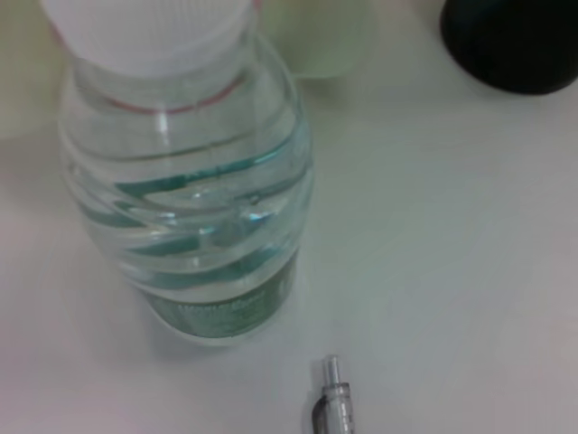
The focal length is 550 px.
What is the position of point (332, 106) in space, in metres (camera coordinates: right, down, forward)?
(0.025, -0.056, 0.274)

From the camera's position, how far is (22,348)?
0.226 metres

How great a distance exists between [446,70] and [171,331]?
187 mm

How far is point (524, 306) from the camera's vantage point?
23.8 cm

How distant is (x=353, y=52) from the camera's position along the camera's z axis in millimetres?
278

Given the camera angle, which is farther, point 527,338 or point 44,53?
point 44,53

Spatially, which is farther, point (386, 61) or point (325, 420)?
point (386, 61)

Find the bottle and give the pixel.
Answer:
(199, 199)

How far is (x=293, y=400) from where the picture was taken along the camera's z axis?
221mm

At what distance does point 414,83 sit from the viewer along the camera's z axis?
28.0 centimetres

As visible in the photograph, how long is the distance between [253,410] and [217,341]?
31mm

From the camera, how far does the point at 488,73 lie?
0.271 m

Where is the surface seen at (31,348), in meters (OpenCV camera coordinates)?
(-0.102, 0.053, 0.227)

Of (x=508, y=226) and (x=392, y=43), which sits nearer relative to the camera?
(x=508, y=226)

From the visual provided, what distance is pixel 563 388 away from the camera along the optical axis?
8.88 inches

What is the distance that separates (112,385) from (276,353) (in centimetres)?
6.7

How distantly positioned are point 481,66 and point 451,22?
1.03 inches

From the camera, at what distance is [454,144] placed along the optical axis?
0.268 metres
